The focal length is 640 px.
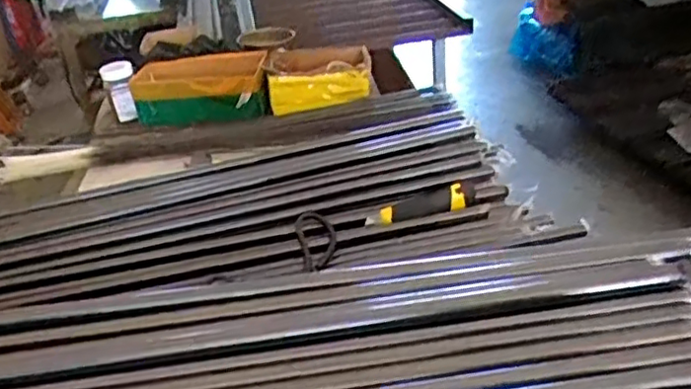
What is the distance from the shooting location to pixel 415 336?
0.636m

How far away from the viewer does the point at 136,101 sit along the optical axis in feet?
4.204

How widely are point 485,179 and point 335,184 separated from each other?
0.220 meters

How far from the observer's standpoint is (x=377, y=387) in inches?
23.14

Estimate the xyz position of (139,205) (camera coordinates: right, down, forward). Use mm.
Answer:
(-302, 17, 941)

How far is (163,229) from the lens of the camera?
0.913m

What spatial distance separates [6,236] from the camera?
91.7 cm

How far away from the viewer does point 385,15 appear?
213.9 centimetres

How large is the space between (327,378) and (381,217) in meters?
0.321

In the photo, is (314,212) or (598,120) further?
(598,120)

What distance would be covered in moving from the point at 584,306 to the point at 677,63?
1.490 metres

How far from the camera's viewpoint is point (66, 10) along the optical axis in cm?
235.7

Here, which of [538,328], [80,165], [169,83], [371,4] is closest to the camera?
[538,328]

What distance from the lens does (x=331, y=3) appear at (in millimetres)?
2372

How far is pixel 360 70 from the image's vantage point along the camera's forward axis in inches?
48.91

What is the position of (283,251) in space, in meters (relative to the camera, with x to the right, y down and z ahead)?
(-0.082, 0.075, 0.848)

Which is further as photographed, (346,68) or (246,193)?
(346,68)

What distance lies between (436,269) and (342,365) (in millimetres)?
177

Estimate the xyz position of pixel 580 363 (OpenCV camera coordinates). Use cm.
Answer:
(21.7, 15.6, 59.1)

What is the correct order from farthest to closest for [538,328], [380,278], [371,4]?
[371,4]
[380,278]
[538,328]

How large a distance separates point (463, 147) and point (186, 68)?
25.02 inches

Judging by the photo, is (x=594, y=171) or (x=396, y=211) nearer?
(x=396, y=211)

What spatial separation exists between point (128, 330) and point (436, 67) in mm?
1458
